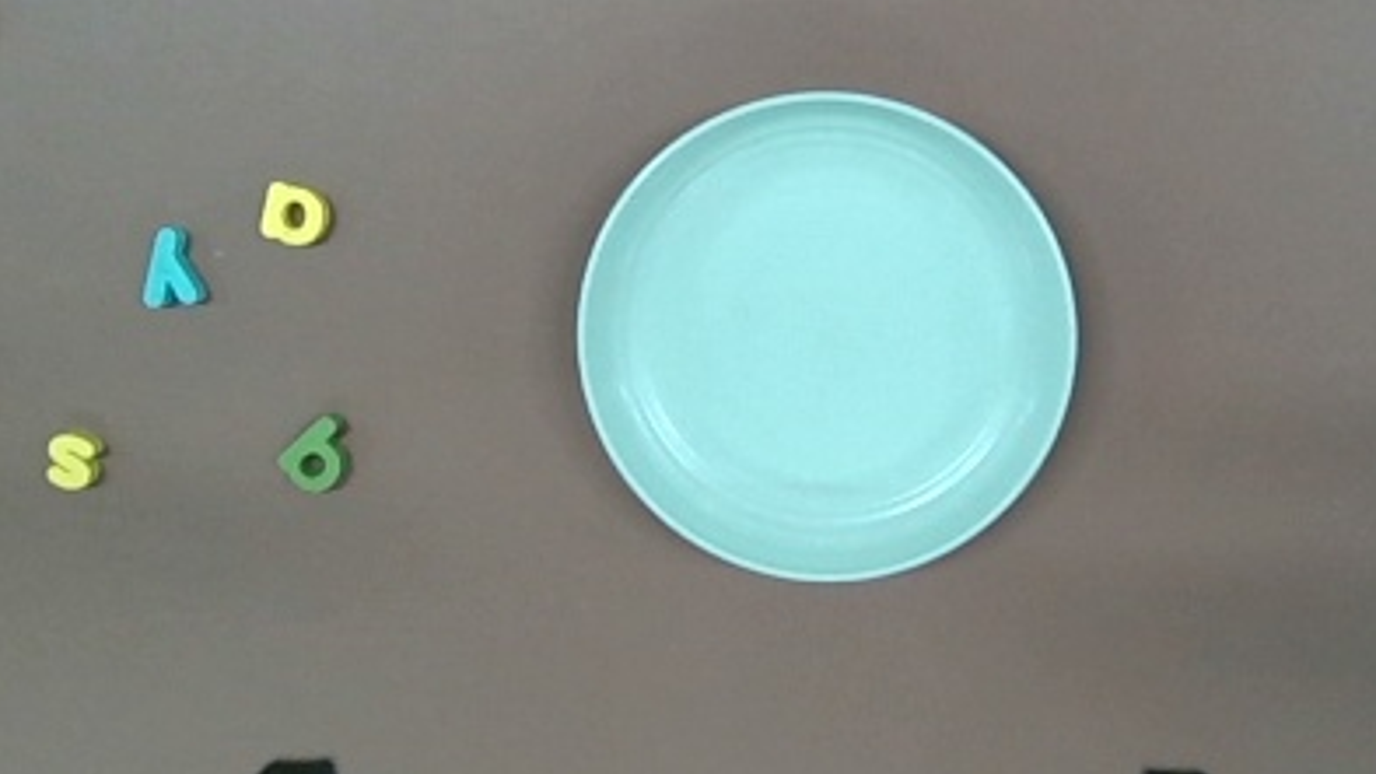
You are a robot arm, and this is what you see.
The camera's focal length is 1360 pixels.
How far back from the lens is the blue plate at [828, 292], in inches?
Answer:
about 21.9 inches
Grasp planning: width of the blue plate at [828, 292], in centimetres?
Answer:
about 19.9 centimetres
